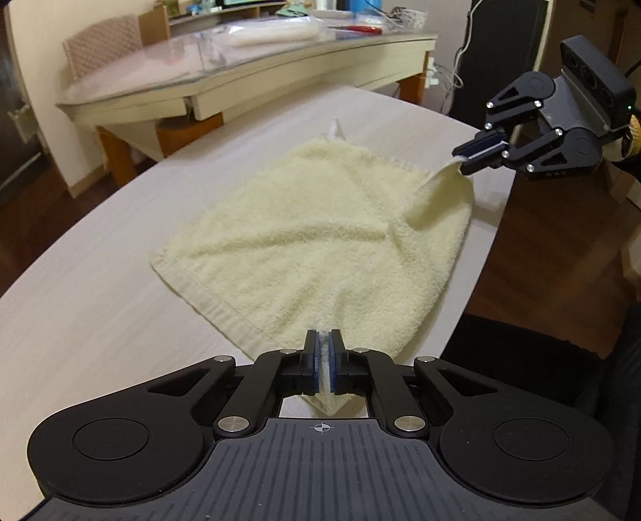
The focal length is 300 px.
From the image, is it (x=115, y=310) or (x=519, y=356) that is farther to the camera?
(x=519, y=356)

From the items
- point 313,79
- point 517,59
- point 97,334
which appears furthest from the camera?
point 517,59

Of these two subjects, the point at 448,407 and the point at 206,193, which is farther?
the point at 206,193

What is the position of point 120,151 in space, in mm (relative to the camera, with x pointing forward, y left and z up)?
(794, 675, 378)

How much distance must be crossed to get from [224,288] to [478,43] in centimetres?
118.6

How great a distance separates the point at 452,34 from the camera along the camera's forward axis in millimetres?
814

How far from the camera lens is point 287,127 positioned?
0.382m

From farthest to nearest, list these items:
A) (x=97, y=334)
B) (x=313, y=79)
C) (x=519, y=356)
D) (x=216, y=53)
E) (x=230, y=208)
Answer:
(x=313, y=79), (x=216, y=53), (x=519, y=356), (x=230, y=208), (x=97, y=334)

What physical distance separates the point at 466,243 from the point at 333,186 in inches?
5.45

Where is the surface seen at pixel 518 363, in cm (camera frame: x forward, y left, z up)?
(30.3, -25.1, -12.7)

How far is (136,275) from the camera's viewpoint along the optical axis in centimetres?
22.8

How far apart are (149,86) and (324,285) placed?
14.07 inches

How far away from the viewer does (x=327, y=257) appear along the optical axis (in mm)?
234

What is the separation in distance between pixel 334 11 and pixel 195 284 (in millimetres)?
1071

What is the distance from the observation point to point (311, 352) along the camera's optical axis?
0.387ft

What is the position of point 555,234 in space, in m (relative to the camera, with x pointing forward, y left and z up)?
(1.182, -1.203, 0.149)

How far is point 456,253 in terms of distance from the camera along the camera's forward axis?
0.773 ft

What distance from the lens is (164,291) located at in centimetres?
21.7

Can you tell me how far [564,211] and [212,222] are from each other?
1878 millimetres

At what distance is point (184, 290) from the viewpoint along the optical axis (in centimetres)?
21.8

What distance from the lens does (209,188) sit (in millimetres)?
300

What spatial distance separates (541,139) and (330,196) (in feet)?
0.697
